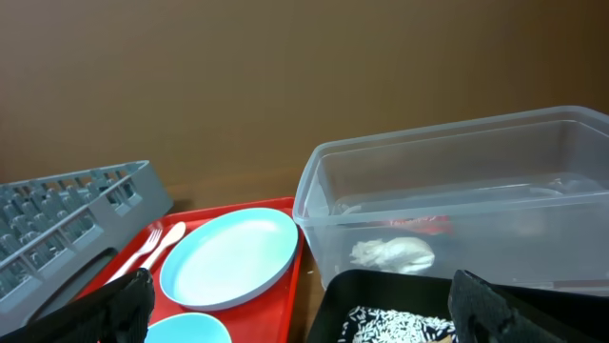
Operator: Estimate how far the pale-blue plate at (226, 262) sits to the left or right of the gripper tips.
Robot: Left 10.0 centimeters
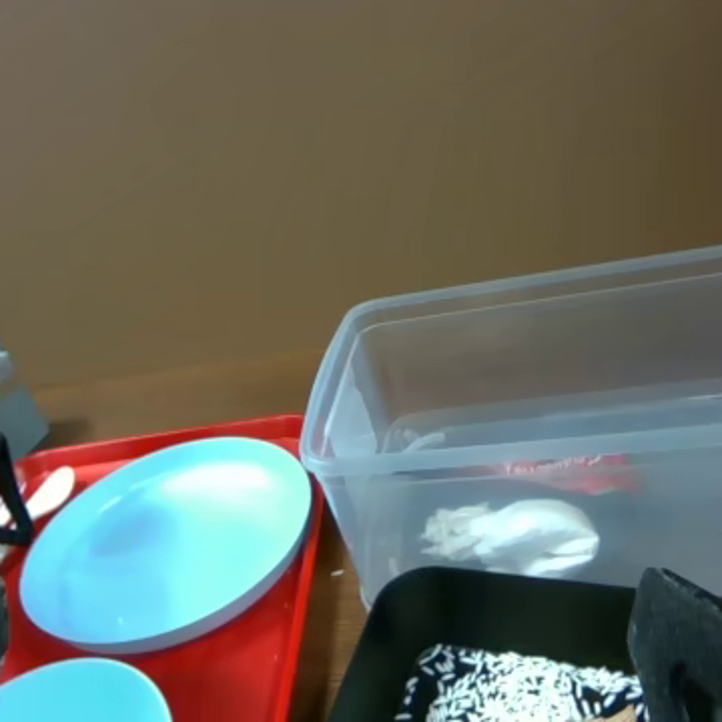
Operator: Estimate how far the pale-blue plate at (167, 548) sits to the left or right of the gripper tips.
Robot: Left 9.7 centimeters
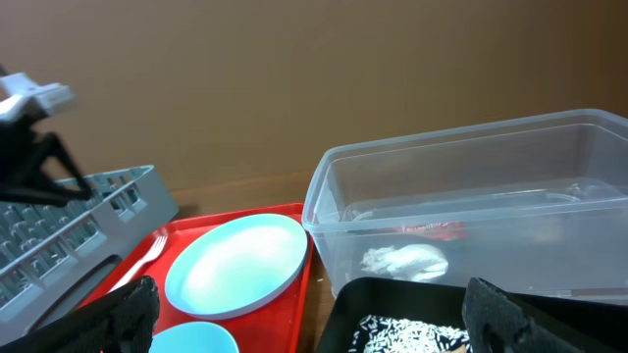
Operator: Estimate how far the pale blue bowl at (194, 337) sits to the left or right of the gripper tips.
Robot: Left 10.3 centimeters
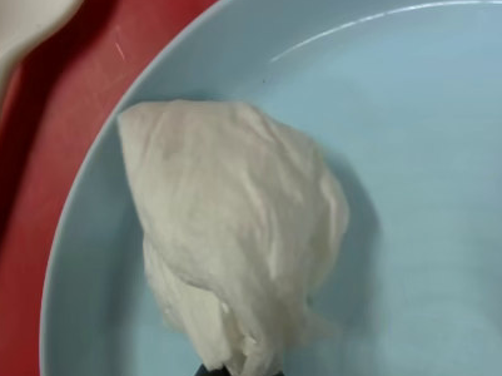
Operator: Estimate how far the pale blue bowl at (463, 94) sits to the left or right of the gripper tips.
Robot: Right 4.9 centimeters
